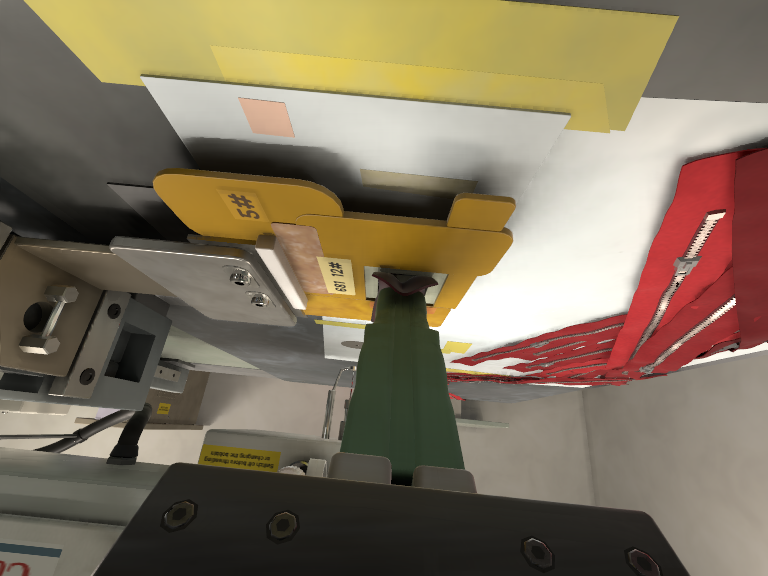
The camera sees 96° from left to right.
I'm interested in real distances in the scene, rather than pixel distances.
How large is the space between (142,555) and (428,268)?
11.7cm

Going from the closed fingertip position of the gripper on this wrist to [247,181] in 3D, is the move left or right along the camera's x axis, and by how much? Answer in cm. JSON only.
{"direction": "left", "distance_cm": 4.8}

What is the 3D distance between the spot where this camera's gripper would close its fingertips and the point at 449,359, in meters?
0.223

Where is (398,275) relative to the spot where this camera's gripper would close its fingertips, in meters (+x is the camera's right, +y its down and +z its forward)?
(0.000, -0.014, 0.014)

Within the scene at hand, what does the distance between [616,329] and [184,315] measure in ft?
1.097

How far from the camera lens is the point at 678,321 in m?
0.186

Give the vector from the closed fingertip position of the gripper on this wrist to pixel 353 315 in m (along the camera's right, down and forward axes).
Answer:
(-0.027, 0.009, 0.044)

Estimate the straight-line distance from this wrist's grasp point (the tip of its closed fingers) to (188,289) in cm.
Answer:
10.5

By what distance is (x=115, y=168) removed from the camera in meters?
0.124

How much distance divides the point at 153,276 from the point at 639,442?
3.555 meters

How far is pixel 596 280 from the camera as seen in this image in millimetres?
169

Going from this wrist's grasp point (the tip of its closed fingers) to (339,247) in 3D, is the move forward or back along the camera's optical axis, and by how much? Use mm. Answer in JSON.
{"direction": "back", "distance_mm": 35}

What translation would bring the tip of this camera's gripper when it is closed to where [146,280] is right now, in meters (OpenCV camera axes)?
(-0.124, -0.011, 0.003)

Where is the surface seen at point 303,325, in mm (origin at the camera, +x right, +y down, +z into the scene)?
(-69, 32, 299)

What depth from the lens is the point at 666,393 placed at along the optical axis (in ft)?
8.303

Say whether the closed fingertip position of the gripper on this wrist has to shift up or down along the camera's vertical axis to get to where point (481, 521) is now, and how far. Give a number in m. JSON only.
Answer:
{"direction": "down", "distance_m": 0.028}

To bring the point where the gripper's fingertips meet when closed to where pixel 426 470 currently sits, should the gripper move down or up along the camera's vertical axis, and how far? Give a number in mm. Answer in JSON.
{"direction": "down", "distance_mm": 30}

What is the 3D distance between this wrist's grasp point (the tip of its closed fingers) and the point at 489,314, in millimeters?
87

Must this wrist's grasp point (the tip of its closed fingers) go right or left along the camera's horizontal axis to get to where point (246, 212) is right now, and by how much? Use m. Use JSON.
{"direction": "left", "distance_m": 0.054}

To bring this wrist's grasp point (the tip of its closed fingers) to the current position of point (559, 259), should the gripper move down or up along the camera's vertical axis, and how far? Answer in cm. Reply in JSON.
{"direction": "up", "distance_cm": 2.0}
